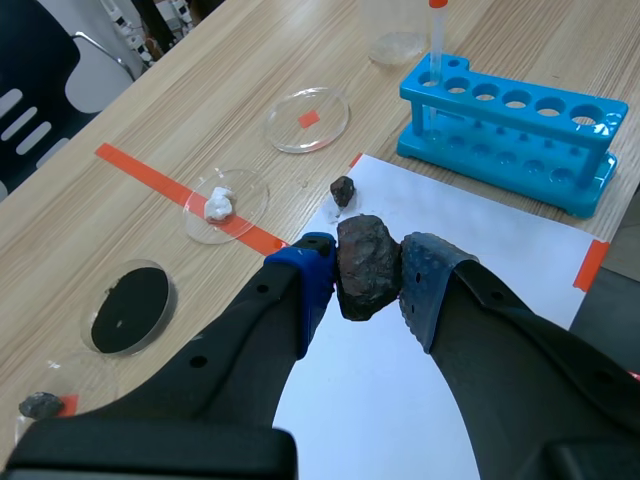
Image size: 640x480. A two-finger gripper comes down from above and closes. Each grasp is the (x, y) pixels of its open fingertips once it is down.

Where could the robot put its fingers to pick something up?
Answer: [[203, 206], [244, 206]]

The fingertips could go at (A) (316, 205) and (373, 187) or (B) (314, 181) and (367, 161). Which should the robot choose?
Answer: A

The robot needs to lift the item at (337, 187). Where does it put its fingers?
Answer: [[321, 203], [367, 187]]

